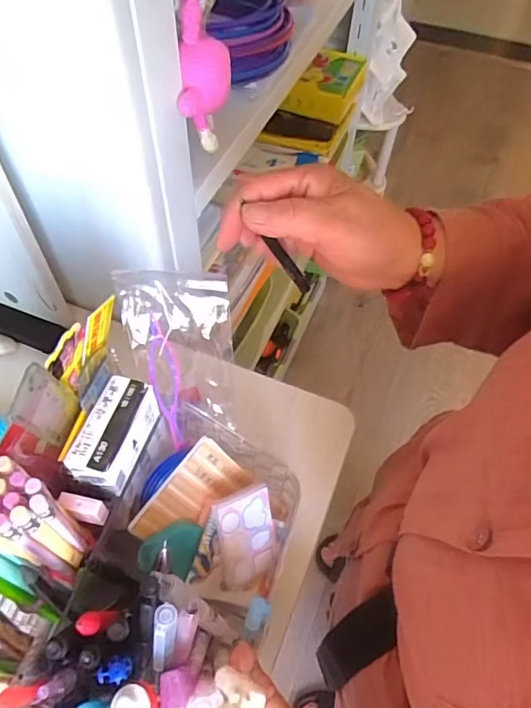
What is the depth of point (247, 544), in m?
0.33
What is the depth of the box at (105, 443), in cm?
28.7
